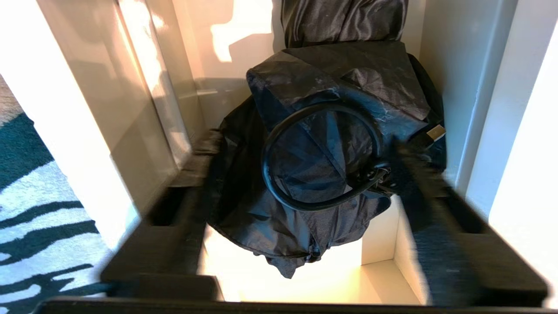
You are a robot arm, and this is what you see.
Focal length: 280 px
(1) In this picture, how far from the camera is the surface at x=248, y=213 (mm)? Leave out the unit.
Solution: 172
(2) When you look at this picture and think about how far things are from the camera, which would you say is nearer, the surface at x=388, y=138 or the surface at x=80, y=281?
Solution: surface at x=388, y=138
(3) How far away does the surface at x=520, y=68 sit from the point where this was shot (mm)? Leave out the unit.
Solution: 110
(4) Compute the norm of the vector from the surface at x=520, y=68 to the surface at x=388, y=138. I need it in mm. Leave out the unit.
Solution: 66
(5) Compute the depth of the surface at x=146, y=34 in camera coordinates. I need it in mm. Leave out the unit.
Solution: 130
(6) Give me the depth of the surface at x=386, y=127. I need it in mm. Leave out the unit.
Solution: 153
